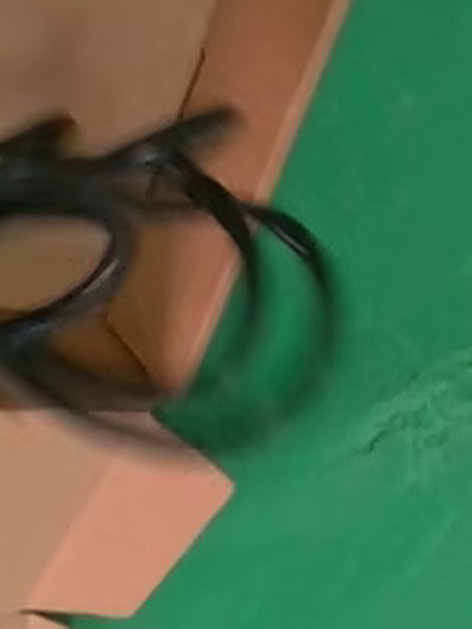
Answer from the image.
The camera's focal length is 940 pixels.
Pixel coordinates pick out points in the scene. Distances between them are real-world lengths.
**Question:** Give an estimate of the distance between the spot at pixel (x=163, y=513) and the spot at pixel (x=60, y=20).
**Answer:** 206 millimeters

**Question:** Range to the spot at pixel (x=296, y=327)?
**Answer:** 424 millimeters

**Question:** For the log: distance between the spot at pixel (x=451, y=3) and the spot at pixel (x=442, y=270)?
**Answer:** 131 millimeters

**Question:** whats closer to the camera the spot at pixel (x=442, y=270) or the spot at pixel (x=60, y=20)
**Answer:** the spot at pixel (x=60, y=20)

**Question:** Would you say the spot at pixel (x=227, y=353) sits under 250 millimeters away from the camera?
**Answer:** no

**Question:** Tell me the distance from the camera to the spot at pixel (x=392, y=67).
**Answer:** 365 millimeters

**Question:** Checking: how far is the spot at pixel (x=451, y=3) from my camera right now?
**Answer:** 360 millimeters

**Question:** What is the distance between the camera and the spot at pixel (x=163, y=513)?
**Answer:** 395 millimeters

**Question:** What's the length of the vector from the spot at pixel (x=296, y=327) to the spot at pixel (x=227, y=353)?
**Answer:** 35 millimeters

